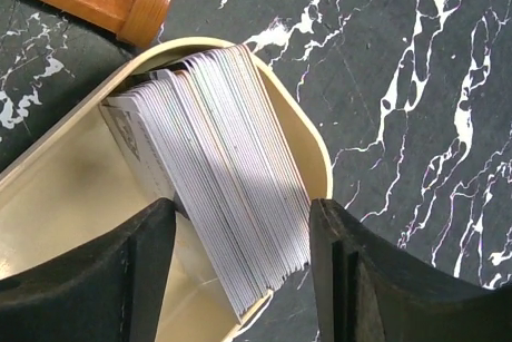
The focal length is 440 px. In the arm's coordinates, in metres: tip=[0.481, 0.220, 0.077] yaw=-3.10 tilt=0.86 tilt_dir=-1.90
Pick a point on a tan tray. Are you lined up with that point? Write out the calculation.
Tan tray: at (70, 187)
Spot straight below the gripper: (241, 205)
Gap right in the picture ≈ -0.053 m
Gap up in the picture ≈ 0.001 m
Picture right, in the arm's axes = (cos(yaw), sin(yaw)) = (cos(-3.10), sin(-3.10)) = (-0.999, -0.042)
Picture up, in the arm's axes = (-sin(yaw), cos(yaw)) = (0.042, -0.999)
Move = gap right × picture right + gap up × picture up = -0.053 × (-0.999, -0.042) + 0.001 × (0.042, -0.999) = (0.053, 0.001) m
Target = tip + move = (0.481, 0.220) + (0.053, 0.001) = (0.534, 0.221) m
Length of the move = √(0.053² + 0.001²) = 0.053 m
Lined up (within 0.02 m)? 0.053 ≥ 0.02, so no
